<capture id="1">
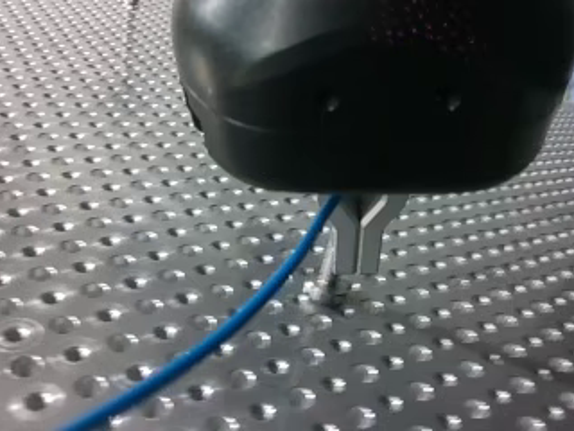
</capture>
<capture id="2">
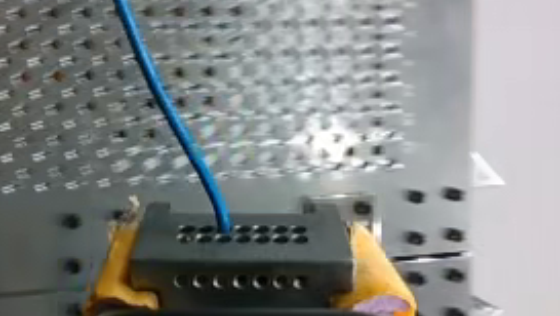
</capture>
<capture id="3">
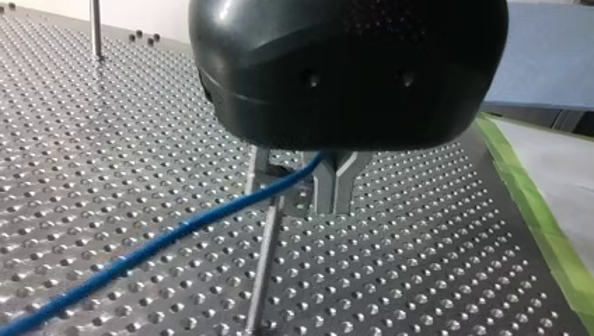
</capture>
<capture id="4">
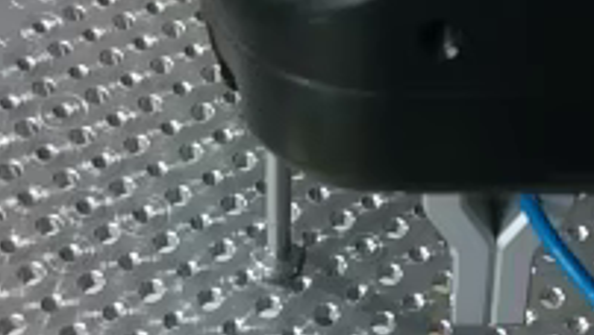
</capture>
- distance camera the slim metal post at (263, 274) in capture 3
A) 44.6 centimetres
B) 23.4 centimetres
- B
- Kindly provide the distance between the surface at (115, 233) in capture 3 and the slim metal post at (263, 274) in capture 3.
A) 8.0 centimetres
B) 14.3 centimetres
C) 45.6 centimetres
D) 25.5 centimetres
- B
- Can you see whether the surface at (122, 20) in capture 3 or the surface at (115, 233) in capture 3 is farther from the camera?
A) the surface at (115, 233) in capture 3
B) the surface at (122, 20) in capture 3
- B
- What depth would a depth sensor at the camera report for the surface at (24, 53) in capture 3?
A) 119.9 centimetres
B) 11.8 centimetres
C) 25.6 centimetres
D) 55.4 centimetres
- D
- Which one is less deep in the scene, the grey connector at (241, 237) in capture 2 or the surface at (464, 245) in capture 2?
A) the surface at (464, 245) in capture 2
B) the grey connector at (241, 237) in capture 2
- B
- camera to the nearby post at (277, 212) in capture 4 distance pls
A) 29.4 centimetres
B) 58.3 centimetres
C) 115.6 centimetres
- A
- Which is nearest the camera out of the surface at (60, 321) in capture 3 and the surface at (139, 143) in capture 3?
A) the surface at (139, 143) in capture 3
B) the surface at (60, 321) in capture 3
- B
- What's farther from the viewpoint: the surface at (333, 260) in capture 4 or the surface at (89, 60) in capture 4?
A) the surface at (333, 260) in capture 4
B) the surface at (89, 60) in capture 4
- B
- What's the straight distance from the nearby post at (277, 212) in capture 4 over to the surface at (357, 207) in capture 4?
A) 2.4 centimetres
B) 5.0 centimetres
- B
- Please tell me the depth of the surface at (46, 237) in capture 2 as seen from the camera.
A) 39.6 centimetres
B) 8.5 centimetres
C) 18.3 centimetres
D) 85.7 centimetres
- A
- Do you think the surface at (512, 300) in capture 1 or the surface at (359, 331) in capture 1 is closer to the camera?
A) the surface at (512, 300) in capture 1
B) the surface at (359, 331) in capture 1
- B
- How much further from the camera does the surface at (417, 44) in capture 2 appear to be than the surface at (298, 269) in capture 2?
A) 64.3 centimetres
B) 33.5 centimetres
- B
